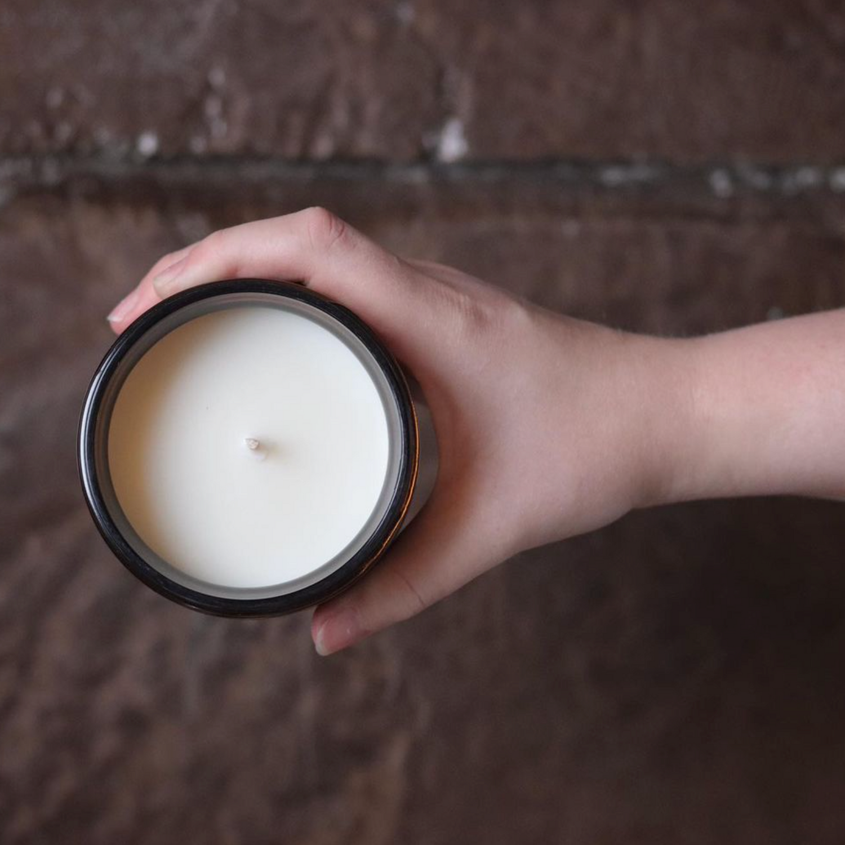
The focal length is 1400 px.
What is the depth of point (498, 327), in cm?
37.6
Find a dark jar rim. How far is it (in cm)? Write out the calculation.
Location: (97, 454)
Opposite edges: (79, 421), (412, 492)
Apparent size = sqrt((412 - 79)^2 + (492 - 421)^2) = 340 px
Actual size: about 8.1 cm
Depth = focal length * actual size / apparent size = 1400 * 8.1 / 340 = 33.4 cm
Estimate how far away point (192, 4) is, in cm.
47.3
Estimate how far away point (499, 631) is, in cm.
47.2
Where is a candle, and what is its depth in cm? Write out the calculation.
Location: (249, 447)
Opposite edges: (82, 432), (429, 454)
Apparent size = sqrt((429 - 82)^2 + (454 - 432)^2) = 348 px
Actual size: about 8.6 cm
Depth = focal length * actual size / apparent size = 1400 * 8.6 / 348 = 34.6 cm
